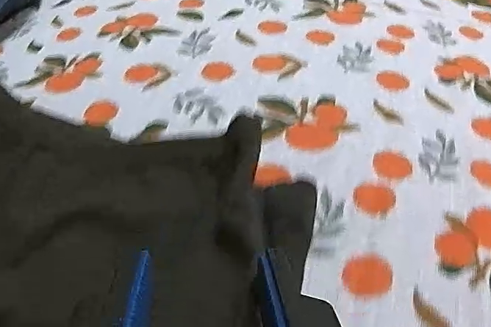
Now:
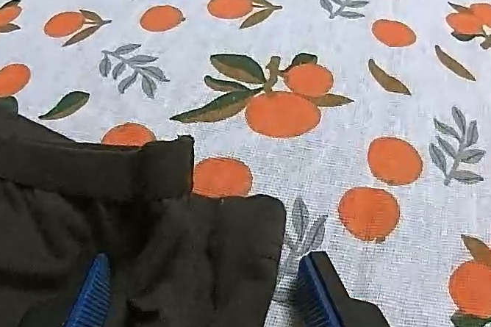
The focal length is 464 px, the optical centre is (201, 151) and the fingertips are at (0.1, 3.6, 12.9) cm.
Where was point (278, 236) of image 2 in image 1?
[311, 208]
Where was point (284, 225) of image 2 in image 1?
[315, 207]
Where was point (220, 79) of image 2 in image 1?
[265, 114]
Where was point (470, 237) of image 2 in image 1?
[449, 215]
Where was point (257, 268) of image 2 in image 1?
[298, 226]
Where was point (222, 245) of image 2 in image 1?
[274, 216]
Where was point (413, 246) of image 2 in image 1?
[407, 219]
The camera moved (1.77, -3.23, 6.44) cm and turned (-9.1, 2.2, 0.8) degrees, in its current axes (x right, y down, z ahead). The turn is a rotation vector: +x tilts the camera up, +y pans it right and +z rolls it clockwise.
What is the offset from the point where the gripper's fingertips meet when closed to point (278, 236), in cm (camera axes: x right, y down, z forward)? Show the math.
In image 1: (311, 208)
Lens distortion: small
With the camera's turn undone = (311, 208) rotated by (9.1, -2.2, -0.8) degrees = (292, 132)
Parallax in y = 132 - 236 = -104 px
Pixels from centre = 132 - 151 = -19 px
Depth = (focal length · move down - pixels from centre · move ahead) / parallax = (464 · (-3.23) - (-19) · 6.44) / (-104) = (-1498.72 - (-122.36)) / (-104) = -1376.36 / (-104) = 13.2 cm
Right of the camera = (x - centre x) · depth / focal length = (278 - 201) · 13.2 / 464 = 2.2 cm
Down from the camera = (y - centre y) · depth / focal length = (236 - 151) · 13.2 / 464 = 2.4 cm
Offset = (right, down, depth) - fingertips = (2.2, 2.4, 13.2) - (0.1, 3.6, 12.9) = (2.1, -1.2, 0.3) cm
Between the fingers? maybe
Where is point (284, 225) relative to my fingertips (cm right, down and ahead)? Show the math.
In image 1: (315, 207)
Lens distortion: small
With the camera's turn undone = (315, 207) rotated by (9.1, -2.2, -0.8) degrees = (296, 131)
Parallax in y = 131 - 225 = -94 px
Pixels from centre = 131 - 151 = -20 px
Depth = (focal length · move down - pixels from centre · move ahead) / parallax = (464 · (-3.23) - (-20) · 6.44) / (-94) = (-1498.72 - (-128.8)) / (-94) = -1369.92 / (-94) = 14.6 cm
Right of the camera = (x - centre x) · depth / focal length = (284 - 201) · 14.6 / 464 = 2.6 cm
Down from the camera = (y - centre y) · depth / focal length = (225 - 151) · 14.6 / 464 = 2.3 cm
Offset = (right, down, depth) - fingertips = (2.6, 2.3, 14.6) - (0.1, 3.6, 12.9) = (2.5, -1.3, 1.7) cm
Between the fingers? no
